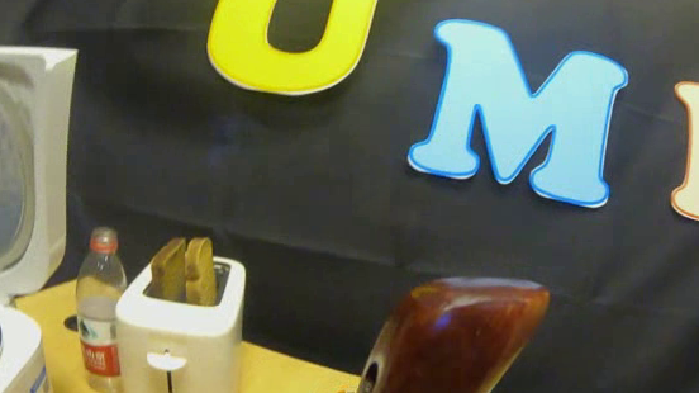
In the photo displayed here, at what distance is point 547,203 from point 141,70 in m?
0.744

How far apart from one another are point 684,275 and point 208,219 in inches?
33.07

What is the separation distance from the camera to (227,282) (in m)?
0.445

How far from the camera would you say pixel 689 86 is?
1.795 feet

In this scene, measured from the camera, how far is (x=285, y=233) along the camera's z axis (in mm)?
642

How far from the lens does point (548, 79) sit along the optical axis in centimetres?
59.8

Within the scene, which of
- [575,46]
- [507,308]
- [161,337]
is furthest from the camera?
[575,46]

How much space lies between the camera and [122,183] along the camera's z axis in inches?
25.95

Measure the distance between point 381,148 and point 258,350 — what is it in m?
0.393

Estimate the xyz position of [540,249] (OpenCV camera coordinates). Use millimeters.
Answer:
(302, 92, 596)

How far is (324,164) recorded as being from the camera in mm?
633

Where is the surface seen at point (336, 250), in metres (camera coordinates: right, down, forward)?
(-0.021, 0.096, 0.638)

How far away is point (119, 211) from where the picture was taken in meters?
0.662

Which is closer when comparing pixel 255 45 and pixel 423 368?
pixel 423 368

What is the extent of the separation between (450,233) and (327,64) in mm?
357

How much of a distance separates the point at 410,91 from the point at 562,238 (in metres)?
0.360

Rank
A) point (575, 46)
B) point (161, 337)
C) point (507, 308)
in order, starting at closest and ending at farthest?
point (507, 308) → point (161, 337) → point (575, 46)

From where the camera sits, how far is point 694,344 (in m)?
0.514

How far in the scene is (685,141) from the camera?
21.67 inches

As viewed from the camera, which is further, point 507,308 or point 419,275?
point 419,275

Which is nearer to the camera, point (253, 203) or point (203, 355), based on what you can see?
point (203, 355)

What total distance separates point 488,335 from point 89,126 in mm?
815

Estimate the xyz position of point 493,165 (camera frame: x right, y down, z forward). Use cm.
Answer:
(22.4, -5.7, 61.3)
